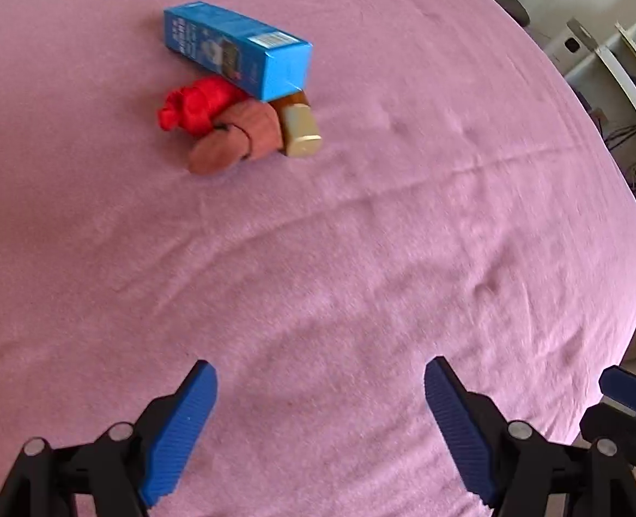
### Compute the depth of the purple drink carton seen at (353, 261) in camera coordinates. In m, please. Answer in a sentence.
I don't see any purple drink carton in this image.

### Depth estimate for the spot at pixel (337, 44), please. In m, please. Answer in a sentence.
The distance from the camera to the spot at pixel (337, 44) is 0.340 metres.

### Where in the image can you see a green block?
I'd need a view that shows the green block, and this one doesn't.

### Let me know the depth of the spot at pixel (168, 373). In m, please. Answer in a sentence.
The depth at the spot at pixel (168, 373) is 0.212 metres.

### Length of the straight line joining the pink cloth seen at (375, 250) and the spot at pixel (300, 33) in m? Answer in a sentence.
As the crow flies, the pink cloth seen at (375, 250) to the spot at pixel (300, 33) is 0.276 metres.

